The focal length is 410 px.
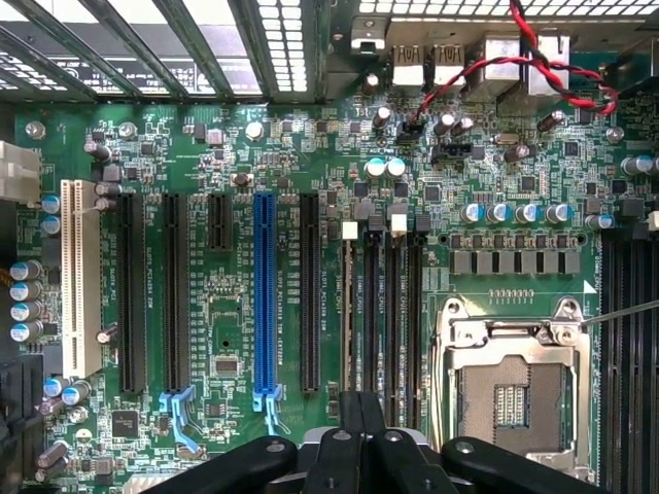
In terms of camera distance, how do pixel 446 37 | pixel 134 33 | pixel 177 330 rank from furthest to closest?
pixel 177 330
pixel 446 37
pixel 134 33

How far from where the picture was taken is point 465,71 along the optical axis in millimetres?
146

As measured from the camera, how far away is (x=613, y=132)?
192mm

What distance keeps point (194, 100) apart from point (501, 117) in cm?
14.5

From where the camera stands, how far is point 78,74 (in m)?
0.188

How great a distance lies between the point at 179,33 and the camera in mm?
127

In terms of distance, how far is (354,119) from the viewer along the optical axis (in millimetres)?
191

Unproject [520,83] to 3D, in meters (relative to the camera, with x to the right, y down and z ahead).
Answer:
(0.080, -0.070, 0.167)

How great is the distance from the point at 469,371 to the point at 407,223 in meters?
0.076

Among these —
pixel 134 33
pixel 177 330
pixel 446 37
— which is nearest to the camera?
pixel 134 33

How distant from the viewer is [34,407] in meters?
0.182

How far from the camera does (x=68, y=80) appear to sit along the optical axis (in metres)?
0.165

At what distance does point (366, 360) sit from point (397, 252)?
5.3cm

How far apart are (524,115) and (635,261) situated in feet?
0.286

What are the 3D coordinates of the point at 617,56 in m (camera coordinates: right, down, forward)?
(0.130, -0.088, 0.181)

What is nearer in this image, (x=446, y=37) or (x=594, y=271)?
(x=446, y=37)

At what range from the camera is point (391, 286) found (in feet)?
0.625

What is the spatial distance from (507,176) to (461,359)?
90mm

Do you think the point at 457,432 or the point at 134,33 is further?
the point at 457,432

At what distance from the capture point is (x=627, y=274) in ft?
0.628

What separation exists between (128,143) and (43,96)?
0.040 meters

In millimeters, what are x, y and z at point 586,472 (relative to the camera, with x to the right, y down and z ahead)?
(124, 106, 193)

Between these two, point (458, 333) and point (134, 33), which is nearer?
point (134, 33)
